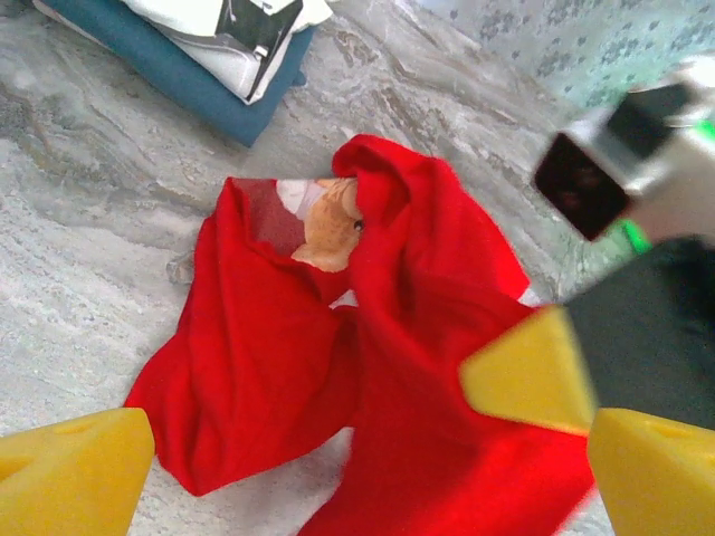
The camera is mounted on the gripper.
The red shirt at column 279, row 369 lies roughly 20.4 centimeters from the fingertips.
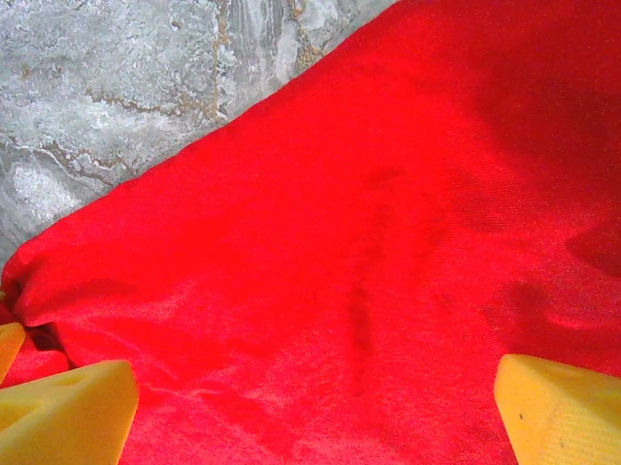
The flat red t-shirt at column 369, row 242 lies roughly 4.9 centimeters from the fingertips.
